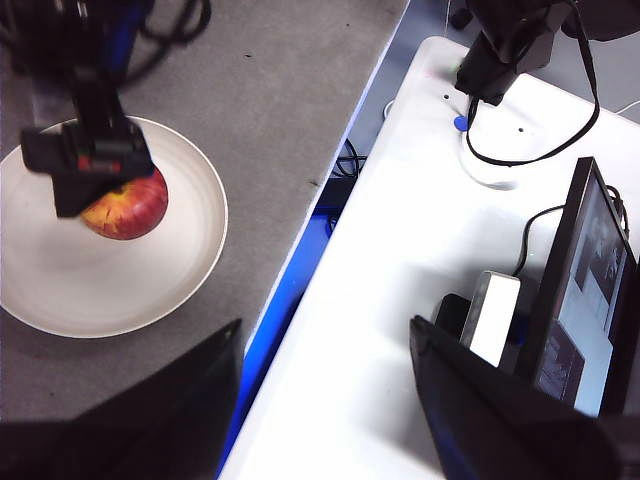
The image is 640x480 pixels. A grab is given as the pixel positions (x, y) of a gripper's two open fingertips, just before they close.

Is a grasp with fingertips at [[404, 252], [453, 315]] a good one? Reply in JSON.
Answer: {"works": false, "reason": "finger_hits_object"}

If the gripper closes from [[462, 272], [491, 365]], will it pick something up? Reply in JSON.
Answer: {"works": true}

